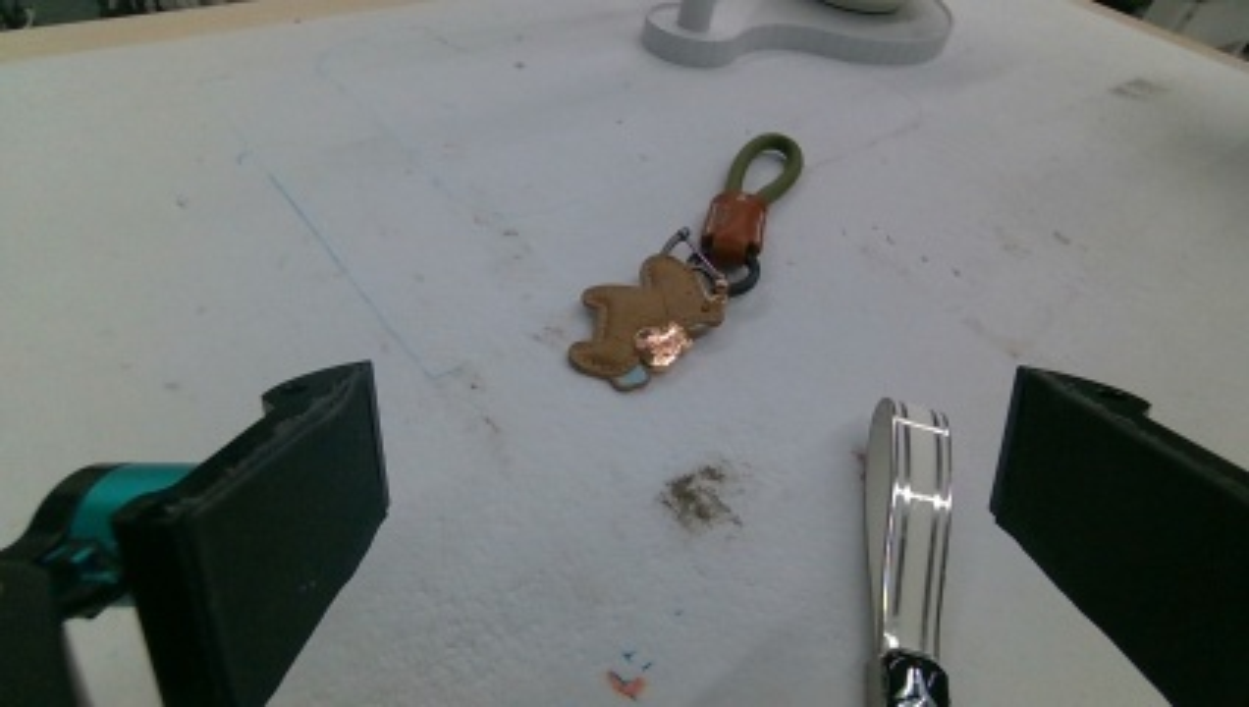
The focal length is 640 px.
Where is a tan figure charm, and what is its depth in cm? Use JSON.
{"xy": [652, 316], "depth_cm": 21.5}
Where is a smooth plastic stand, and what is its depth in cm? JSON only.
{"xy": [699, 33], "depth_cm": 36.7}
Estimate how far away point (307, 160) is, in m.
0.26
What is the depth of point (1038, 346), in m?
0.25
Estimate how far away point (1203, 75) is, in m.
0.49
